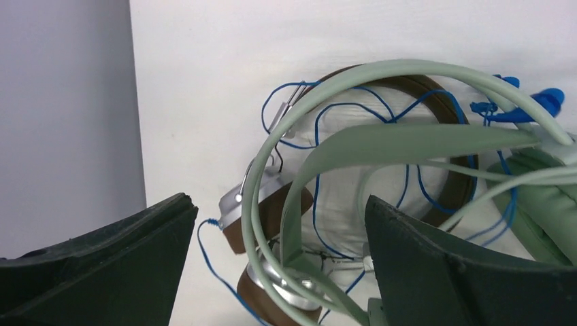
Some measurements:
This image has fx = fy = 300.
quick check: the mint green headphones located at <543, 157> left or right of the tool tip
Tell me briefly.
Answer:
To grasp the mint green headphones located at <543, 157>, the jaws have to slide right.
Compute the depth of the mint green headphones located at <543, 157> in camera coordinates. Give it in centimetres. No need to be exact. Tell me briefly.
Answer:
The distance from the camera to the mint green headphones located at <543, 157> is 15 cm.
